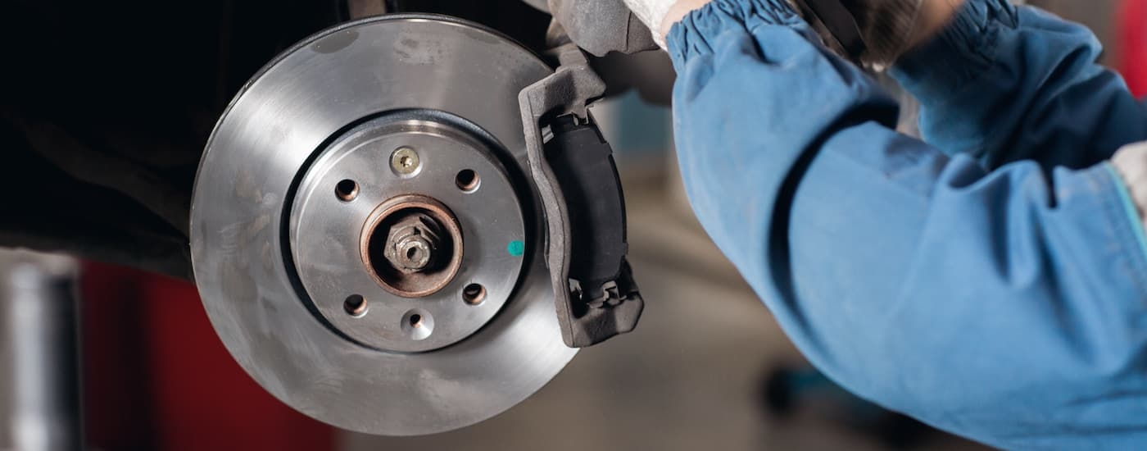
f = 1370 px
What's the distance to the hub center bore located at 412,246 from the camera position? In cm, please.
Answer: Roughly 86.0 cm from the viewpoint.
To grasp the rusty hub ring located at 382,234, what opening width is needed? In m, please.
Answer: It measures about 0.066 m.
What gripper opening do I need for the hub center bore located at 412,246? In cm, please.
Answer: 6.6 cm wide.
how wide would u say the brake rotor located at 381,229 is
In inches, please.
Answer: roughly 10.4 in
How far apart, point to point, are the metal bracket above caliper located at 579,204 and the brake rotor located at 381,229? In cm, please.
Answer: Best guess: 12.8 cm.
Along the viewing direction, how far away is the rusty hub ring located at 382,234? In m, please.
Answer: I'd say 0.878 m.
